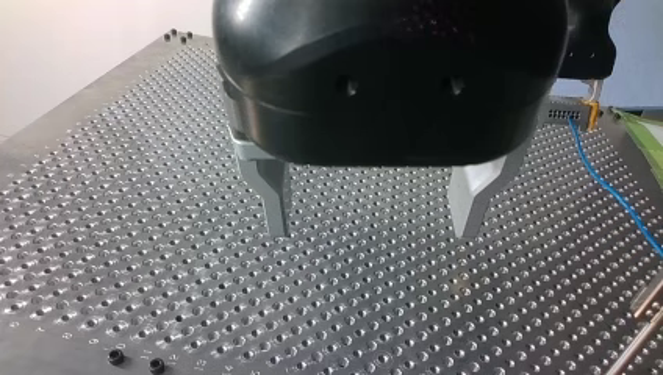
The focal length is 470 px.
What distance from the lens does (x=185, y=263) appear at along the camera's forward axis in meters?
0.422

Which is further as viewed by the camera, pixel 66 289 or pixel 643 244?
pixel 643 244

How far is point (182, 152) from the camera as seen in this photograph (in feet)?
1.837

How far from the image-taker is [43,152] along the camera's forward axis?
52.3 cm

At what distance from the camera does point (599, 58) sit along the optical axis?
227 millimetres

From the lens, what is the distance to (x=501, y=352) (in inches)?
15.15

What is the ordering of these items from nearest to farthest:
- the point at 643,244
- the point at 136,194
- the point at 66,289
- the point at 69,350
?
the point at 69,350, the point at 66,289, the point at 136,194, the point at 643,244

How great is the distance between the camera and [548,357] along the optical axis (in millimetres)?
386

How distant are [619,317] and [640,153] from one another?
1.283 feet

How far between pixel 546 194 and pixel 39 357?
0.544 m

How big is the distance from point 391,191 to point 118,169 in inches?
11.96

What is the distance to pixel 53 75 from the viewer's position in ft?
3.370

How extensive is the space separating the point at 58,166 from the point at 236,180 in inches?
7.31

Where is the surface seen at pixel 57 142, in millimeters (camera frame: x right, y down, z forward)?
(-317, -67, 541)

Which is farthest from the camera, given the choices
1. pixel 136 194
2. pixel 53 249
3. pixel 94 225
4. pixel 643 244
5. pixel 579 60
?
pixel 643 244

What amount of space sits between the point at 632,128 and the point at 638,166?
144mm

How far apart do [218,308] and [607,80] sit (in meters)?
0.828

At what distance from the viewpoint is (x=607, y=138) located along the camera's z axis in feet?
2.457

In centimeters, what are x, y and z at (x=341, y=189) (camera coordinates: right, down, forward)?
(0.5, -1.4, 54.0)

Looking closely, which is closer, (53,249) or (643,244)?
(53,249)

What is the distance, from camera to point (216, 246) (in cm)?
44.0

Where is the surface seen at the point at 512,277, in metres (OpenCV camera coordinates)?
(0.169, 0.072, 0.458)

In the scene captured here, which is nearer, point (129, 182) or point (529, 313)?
point (529, 313)
